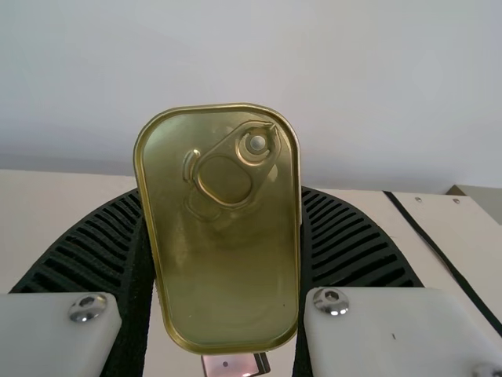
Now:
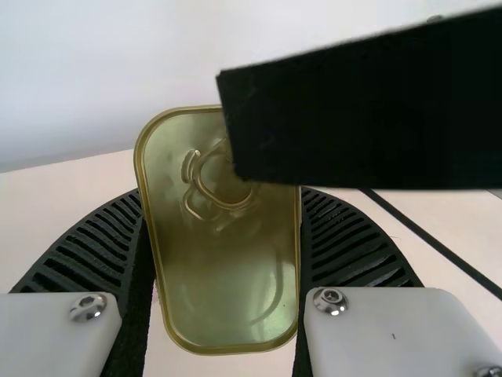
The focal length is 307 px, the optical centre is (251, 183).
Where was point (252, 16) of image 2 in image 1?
[405, 84]
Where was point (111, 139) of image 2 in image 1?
hidden
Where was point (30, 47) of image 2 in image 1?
[194, 70]
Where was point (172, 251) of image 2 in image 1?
moved
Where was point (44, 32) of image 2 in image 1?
[211, 60]
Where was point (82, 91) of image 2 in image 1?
hidden
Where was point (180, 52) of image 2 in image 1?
[322, 102]
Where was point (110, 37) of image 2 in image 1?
[265, 75]
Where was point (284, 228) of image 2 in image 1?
moved
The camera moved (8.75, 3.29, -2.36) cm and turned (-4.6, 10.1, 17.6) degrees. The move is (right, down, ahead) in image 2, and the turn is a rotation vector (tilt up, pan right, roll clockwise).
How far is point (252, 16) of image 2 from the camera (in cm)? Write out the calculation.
Match in image 1: (405, 84)
Lens distortion: small
With the camera's turn undone = (405, 84) rotated by (4.6, -10.1, -17.6) degrees = (308, 30)
Parallax in x = 308 − 252 = 56 px
Pixels from centre = 308 − 251 = 57 px
Depth = (focal length × move right − pixels from centre × move ahead) / parallax = (307 × 8.75 − 57 × (-2.36)) / 56 = (2686.25 − (-134.52)) / 56 = 2820.77 / 56 = 50.4 cm
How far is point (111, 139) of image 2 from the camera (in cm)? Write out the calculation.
Match in image 1: hidden, so can't triangulate
Depth ≈ 48.1 cm
